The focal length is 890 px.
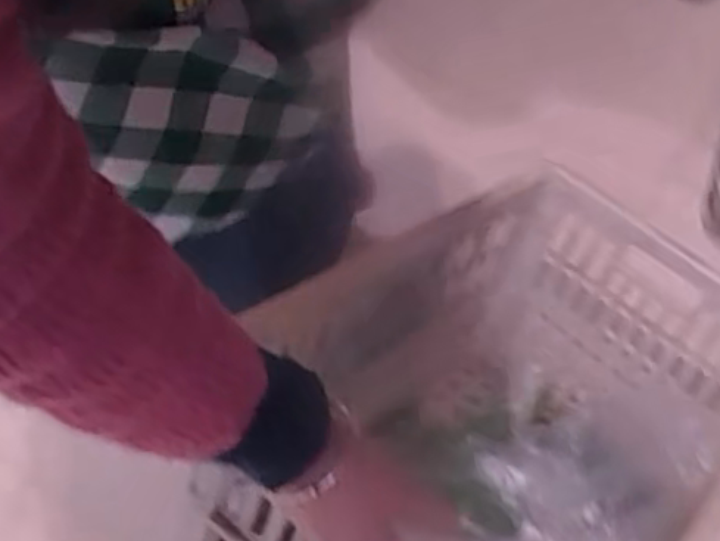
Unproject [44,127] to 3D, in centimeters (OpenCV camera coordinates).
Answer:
(-11.3, -5.3, 34.1)

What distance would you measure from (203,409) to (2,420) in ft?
2.526

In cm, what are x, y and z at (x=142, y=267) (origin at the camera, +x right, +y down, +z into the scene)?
(-9.5, -0.3, 41.4)

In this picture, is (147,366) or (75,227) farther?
(147,366)

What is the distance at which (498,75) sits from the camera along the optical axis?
142.9 centimetres

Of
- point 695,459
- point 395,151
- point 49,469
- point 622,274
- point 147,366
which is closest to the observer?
point 147,366

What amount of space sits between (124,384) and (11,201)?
0.110m

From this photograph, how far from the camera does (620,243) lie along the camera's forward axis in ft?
3.030

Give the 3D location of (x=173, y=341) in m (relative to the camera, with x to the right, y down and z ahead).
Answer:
(-0.082, 0.031, 0.420)

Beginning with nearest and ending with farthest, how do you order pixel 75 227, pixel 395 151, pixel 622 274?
pixel 75 227 < pixel 622 274 < pixel 395 151

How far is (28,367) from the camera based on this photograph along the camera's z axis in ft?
1.270

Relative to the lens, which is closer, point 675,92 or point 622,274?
point 622,274

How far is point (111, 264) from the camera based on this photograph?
1.282 ft

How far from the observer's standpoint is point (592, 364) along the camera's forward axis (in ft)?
3.444

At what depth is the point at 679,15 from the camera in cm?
146.5

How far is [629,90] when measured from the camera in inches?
55.11

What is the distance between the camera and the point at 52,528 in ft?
3.574

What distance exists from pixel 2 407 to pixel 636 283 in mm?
760

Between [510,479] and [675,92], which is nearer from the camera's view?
[510,479]

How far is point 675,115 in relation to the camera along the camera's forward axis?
135.3cm

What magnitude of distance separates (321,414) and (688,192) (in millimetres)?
906

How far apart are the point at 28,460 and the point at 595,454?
65.4 centimetres

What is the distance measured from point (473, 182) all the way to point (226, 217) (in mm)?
584
